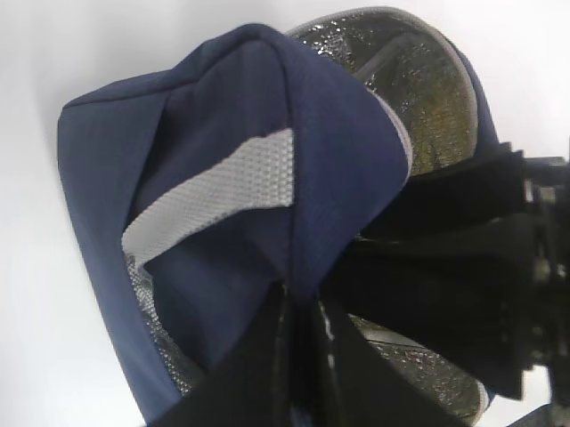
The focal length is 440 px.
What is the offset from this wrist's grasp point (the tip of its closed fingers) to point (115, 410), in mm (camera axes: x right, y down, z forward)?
(-133, 132, 221)

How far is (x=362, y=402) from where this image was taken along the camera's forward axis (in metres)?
0.071

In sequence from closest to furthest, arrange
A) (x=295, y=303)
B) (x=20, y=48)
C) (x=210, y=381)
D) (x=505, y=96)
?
(x=210, y=381) < (x=295, y=303) < (x=20, y=48) < (x=505, y=96)

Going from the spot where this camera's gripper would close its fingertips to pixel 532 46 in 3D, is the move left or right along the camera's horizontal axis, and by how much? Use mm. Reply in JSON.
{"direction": "right", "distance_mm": 284}

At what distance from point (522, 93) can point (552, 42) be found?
84 millimetres

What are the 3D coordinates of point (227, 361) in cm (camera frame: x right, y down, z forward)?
(-1.1, 3.2, 8.6)

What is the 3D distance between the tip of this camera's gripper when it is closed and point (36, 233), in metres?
0.276

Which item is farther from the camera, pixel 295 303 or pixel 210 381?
pixel 295 303

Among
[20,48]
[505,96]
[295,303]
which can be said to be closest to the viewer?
[295,303]

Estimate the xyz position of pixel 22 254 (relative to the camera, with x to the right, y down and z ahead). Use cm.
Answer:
(-19.1, 4.1, 32.2)

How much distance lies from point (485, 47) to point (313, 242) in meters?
0.469

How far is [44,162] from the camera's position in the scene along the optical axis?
328 mm

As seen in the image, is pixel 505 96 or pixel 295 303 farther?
pixel 505 96

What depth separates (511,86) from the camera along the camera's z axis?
19.66 inches

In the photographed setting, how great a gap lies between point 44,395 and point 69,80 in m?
0.235

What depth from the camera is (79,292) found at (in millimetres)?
334

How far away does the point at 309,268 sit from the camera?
0.356ft

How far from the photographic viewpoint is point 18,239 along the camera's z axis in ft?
1.052

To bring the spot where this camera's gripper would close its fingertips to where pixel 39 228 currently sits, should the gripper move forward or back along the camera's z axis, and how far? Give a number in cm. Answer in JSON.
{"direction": "forward", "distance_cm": 20.5}

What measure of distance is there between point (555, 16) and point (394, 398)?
60.3cm

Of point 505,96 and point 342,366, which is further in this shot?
point 505,96

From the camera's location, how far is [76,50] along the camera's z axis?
337mm

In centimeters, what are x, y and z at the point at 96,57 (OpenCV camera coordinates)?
(-14.6, -11.0, 34.2)

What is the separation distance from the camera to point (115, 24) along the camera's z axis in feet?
1.141

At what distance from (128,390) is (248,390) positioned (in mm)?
317

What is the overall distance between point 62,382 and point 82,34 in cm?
26.3

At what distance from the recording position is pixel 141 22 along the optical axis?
354 mm
